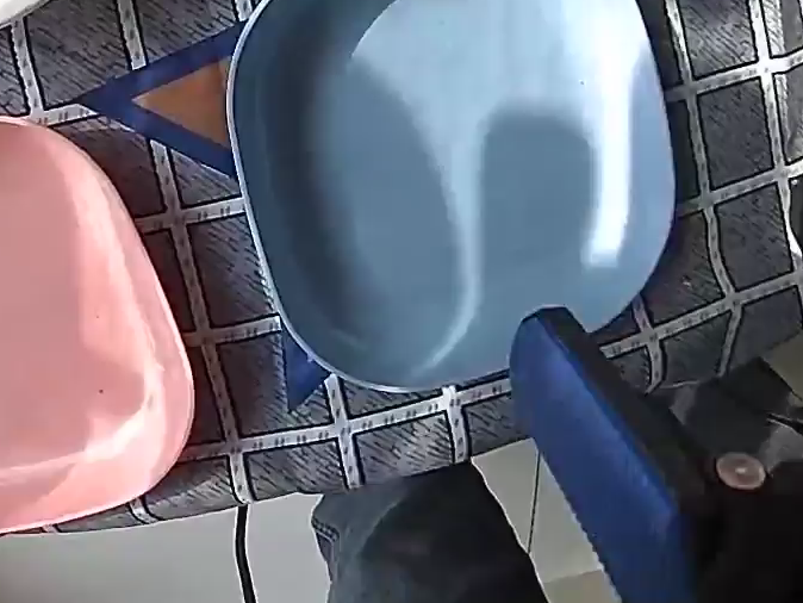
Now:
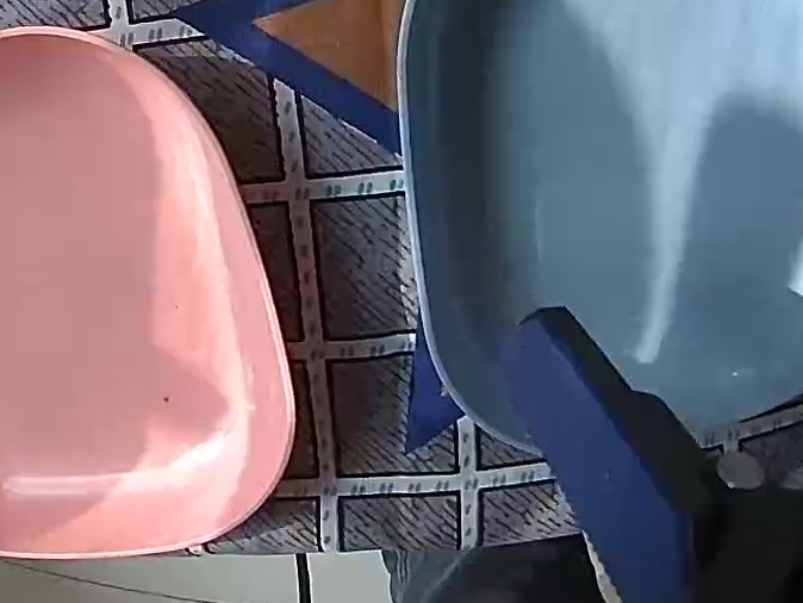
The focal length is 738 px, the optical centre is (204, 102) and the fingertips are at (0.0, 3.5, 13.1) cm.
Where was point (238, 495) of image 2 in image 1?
[164, 454]
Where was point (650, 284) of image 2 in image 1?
[458, 260]
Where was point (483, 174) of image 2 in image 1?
[309, 192]
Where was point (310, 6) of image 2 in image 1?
[171, 85]
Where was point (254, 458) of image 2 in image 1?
[171, 424]
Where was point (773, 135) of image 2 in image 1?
[545, 134]
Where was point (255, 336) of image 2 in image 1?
[159, 332]
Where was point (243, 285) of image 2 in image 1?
[146, 294]
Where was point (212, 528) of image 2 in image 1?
[147, 482]
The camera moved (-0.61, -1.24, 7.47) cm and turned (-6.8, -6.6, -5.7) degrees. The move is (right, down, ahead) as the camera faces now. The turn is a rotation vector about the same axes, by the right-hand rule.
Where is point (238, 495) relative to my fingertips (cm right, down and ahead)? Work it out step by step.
Same point in image 1: (164, 454)
Lens distortion: large, but it mostly cancels out here
Corrected for the turn = (164, 454) rotated by (6.8, 6.6, 5.7) degrees = (220, 350)
Shift in y = 350 - 495 = -145 px
Pixels from centre = 350 - 102 = 248 px
Depth = (focal length · move down - pixels from centre · move ahead) / shift = (738 · (-1.24) - 248 · 7.47) / (-145) = (-915.12 - 1852.56) / (-145) = -2767.68 / (-145) = 19.1 cm
Right of the camera ≈ 1.0 cm
Down from the camera ≈ 11.4 cm
Offset = (right, down, depth) - fingertips = (1.0, 11.4, 19.1) - (0.0, 3.5, 13.1) = (1.0, 7.9, 6.0) cm
Between the fingers? no
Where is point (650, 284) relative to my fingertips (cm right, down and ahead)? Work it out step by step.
Same point in image 1: (458, 260)
Lens distortion: too large to triangulate
Depth ≈ 17.3 cm
Right of the camera ≈ 12.4 cm
Down from the camera ≈ 5.0 cm
Offset = (right, down, depth) - fingertips = (12.4, 5.0, 17.3) - (0.0, 3.5, 13.1) = (12.4, 1.5, 4.2) cm
Between the fingers? no
